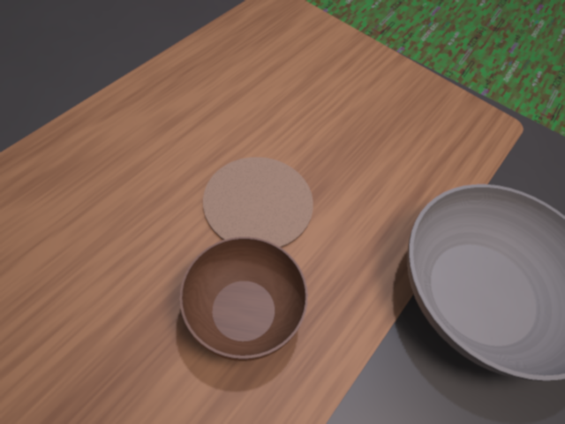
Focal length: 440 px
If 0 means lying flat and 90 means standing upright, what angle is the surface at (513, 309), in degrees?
approx. 0°

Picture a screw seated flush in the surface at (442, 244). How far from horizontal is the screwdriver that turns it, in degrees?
approx. 51°

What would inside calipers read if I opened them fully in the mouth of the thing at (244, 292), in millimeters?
approx. 87 mm

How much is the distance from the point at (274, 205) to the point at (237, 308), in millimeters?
approx. 100 mm

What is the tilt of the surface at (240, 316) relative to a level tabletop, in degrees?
approx. 0°

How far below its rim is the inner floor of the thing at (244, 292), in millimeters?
approx. 37 mm

